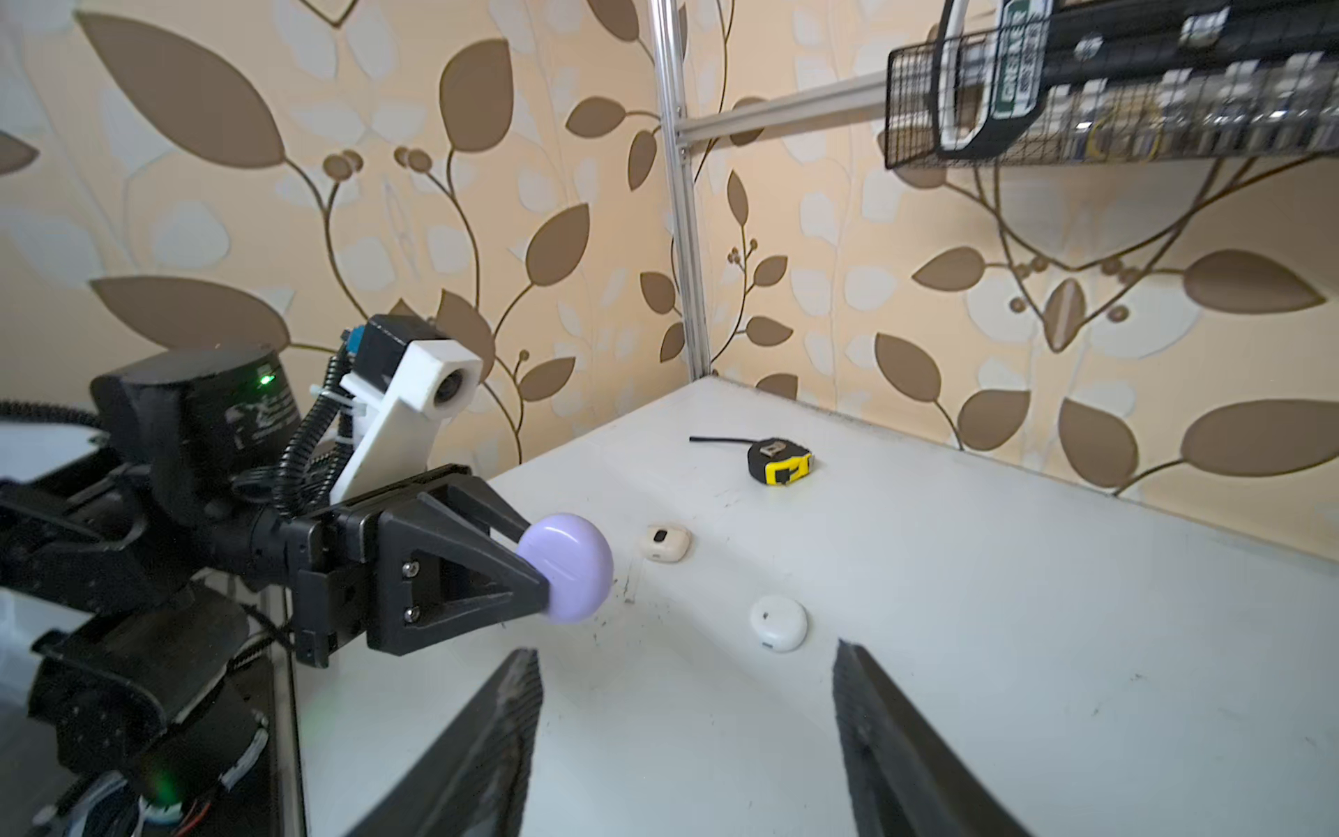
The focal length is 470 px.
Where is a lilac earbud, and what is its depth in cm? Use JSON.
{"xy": [565, 547], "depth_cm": 22.7}
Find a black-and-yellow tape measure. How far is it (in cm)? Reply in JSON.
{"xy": [778, 460], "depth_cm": 59.0}
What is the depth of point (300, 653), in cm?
22.0
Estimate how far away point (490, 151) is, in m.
0.650
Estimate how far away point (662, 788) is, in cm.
31.6
